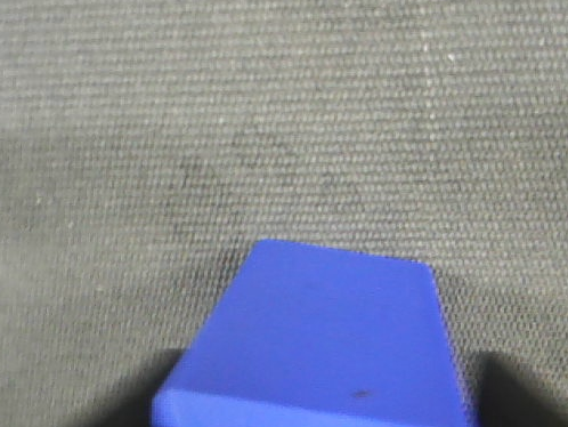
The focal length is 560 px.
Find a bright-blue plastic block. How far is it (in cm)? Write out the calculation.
Location: (310, 424)
Opposite edges: (160, 391), (460, 391)
Span in the image = 460 - 160 = 300 px
Actual span ≈ 4.2 cm
Distance from the camera = focal length × actual span / span in the image = 560 × 4.2 / 300 = 7.8 cm
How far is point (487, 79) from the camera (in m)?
0.125
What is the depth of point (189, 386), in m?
0.076
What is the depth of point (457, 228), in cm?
13.6
